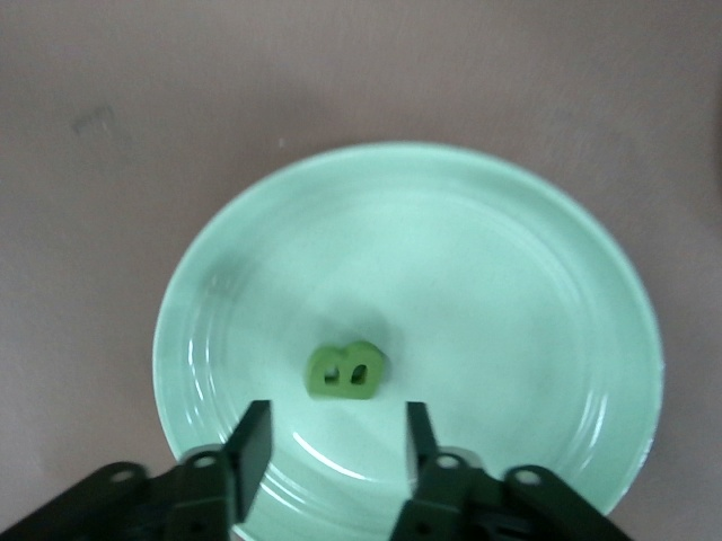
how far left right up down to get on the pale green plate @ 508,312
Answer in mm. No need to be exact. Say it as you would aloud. sixty-nine millimetres to the right / forty-five millimetres up
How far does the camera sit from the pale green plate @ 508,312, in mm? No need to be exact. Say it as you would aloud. one hundred eighty millimetres
